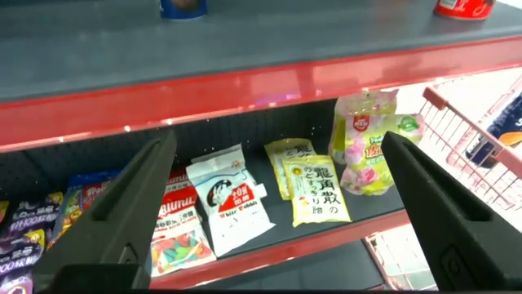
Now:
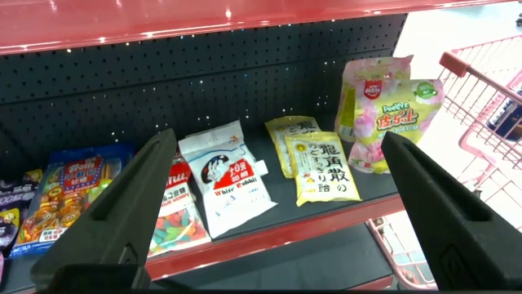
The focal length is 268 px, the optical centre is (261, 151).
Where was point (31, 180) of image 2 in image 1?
[53, 202]
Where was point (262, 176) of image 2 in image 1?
[261, 199]
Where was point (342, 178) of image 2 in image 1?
[334, 200]
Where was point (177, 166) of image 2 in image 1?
[185, 190]
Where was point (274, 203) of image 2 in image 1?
[273, 224]
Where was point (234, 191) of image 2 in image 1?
[237, 213]
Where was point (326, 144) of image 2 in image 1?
[320, 167]
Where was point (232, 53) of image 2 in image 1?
hidden
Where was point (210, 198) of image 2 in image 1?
[215, 221]
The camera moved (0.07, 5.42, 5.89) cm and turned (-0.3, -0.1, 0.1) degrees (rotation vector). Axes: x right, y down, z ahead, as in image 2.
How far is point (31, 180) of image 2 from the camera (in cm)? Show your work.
Match in image 1: (53, 202)
Lens distortion: small
Without the rotation = (53, 202) rotated by (0.3, 0.1, -0.1) degrees = (54, 201)
Shift in x = 54 - 31 = 23 px
Pixels from centre = 54 - 261 = -207 px
Depth = (focal length × move right - pixels from centre × move ahead) / shift = (268 × 0.07 - (-207) × 5.89) / 23 = (18.76 - (-1219.23)) / 23 = 1237.99 / 23 = 53.8 cm
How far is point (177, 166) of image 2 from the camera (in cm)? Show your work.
Match in image 1: (185, 190)
Lens distortion: small
Without the rotation = (185, 190) rotated by (0.3, 0.1, -0.1) degrees = (186, 189)
Shift in y = 189 - 166 = 23 px
Pixels from centre = 189 - 151 = 38 px
Depth = (focal length × move down - pixels from centre × move ahead) / shift = (268 × 5.42 - 38 × 5.89) / 23 = (1452.56 - 223.82) / 23 = 1228.74 / 23 = 53.4 cm
